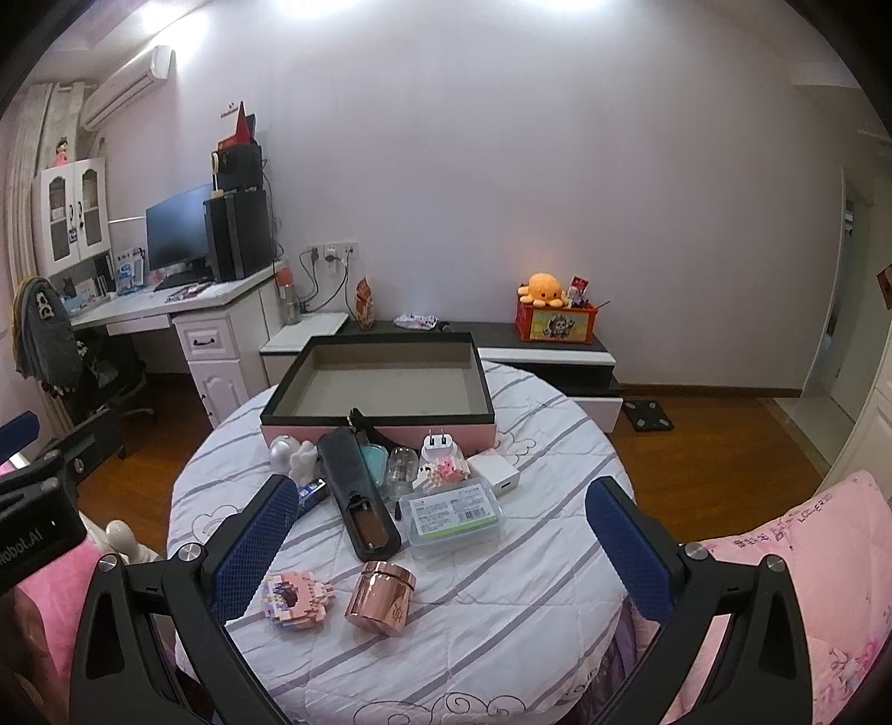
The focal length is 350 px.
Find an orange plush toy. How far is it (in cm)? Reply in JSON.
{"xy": [543, 290], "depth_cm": 133.9}
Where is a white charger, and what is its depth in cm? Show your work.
Position in the image: (488, 464)
Endpoints: (474, 455), (513, 488)
Apparent size = √((513 − 474)² + (488 − 455)²) = 51 px
Physical size ≈ 5.7 cm
Depth = focal length × physical size ÷ apparent size = 350 × 5.7 ÷ 51 = 39.1 cm
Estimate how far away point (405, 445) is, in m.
0.396
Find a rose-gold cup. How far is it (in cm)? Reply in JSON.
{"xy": [379, 605], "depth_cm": 21.3}
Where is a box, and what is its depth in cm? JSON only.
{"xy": [413, 383], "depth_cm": 54.2}
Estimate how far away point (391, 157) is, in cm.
125.1
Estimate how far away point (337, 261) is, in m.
1.493
